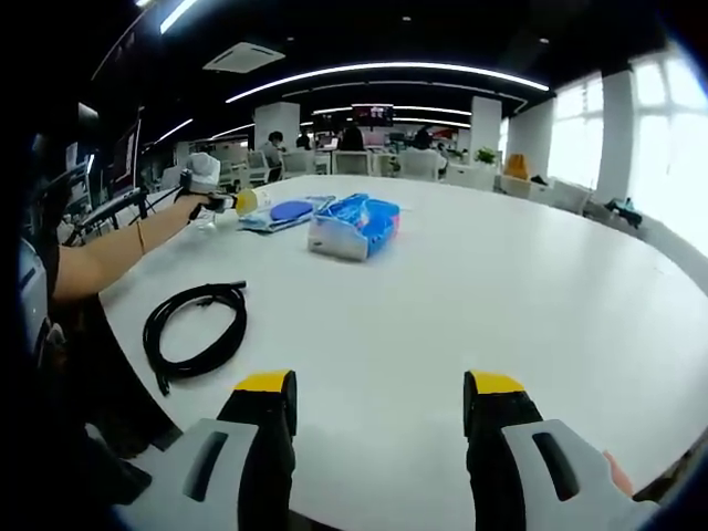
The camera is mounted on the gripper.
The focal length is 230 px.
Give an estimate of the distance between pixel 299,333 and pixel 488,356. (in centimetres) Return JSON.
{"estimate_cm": 17}
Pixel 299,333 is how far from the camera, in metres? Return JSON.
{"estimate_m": 0.20}
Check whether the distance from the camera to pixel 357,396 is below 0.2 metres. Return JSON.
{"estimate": true}
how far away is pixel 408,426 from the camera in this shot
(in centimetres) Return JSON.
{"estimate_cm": 12}
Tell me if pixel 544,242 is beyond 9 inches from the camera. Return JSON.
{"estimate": true}
